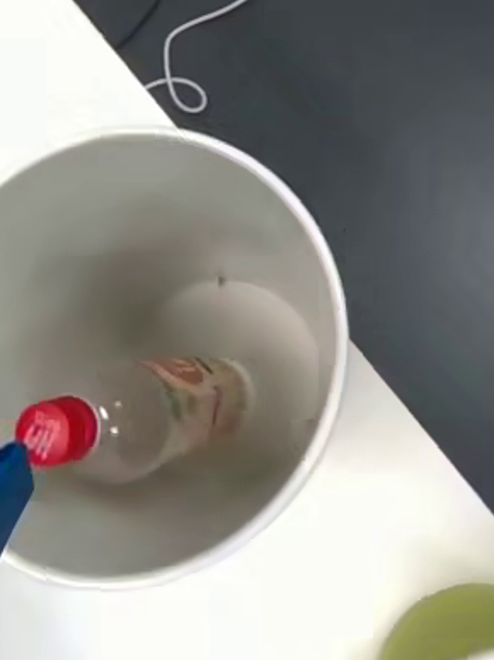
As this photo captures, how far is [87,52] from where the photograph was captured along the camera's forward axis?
618 millimetres

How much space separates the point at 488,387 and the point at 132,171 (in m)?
1.020

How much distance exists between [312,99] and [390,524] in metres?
1.061

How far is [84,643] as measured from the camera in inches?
20.84

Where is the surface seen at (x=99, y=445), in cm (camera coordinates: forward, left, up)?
(31.5, 6.7, -5.2)

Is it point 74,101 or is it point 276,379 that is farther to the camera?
point 74,101

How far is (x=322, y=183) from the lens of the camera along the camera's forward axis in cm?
133.0

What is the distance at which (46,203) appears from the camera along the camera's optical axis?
35.6 centimetres

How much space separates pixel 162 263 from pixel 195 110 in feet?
3.293

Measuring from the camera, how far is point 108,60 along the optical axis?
2.003ft

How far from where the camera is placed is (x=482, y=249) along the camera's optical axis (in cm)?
125.7

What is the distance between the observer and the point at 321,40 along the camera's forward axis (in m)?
1.379

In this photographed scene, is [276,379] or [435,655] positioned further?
[276,379]

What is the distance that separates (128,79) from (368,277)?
30.72 inches

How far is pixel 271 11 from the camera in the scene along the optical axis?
4.622 feet

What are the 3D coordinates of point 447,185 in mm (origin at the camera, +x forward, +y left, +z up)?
(1288, -396, 286)

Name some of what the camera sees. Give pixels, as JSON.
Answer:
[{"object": "gray bin", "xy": [310, 273]}]

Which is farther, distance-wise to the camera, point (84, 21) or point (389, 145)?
point (389, 145)
